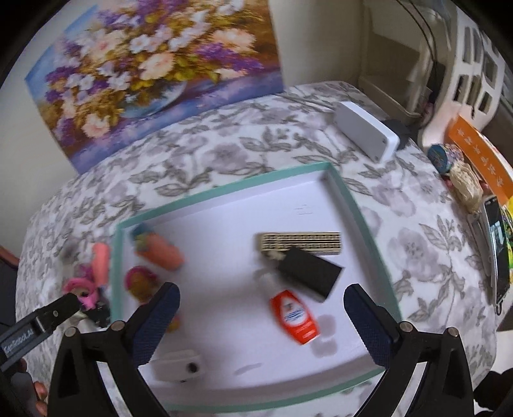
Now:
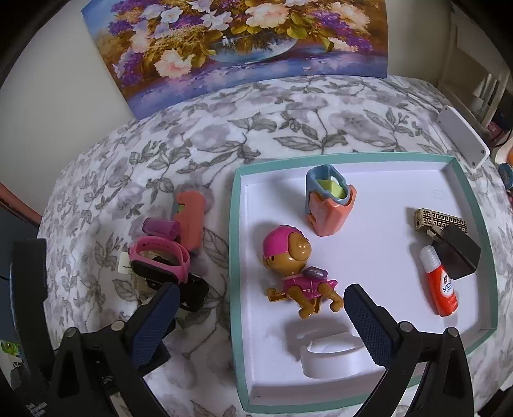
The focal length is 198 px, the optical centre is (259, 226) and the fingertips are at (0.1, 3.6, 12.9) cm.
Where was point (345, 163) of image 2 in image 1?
[192, 205]
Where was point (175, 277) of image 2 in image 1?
[84, 305]
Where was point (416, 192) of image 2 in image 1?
[273, 214]
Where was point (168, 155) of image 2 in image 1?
[92, 212]
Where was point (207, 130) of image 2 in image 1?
[116, 187]
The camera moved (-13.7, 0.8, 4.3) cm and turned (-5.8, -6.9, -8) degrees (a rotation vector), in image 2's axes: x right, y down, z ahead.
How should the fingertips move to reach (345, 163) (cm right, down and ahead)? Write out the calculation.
Match in image 1: (192, 205)
Lens distortion: too large to triangulate
Estimated depth ≈ 18.7 cm
Right of the camera ≈ 9.0 cm
Down from the camera ≈ -6.6 cm
From the fingertips = (right, down, depth) - fingertips = (9.0, -6.6, 18.7) - (0.1, 3.6, 12.9) = (8.9, -10.2, 5.8) cm
Between the fingers? no
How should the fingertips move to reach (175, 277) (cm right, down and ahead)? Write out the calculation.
Match in image 1: (84, 305)
Lens distortion: too large to triangulate
Estimated depth ≈ 14.3 cm
Right of the camera ≈ -6.7 cm
Down from the camera ≈ 4.1 cm
From the fingertips = (right, down, depth) - fingertips = (-6.7, 4.1, 14.3) - (0.1, 3.6, 12.9) = (-6.8, 0.5, 1.4) cm
Between the fingers? no
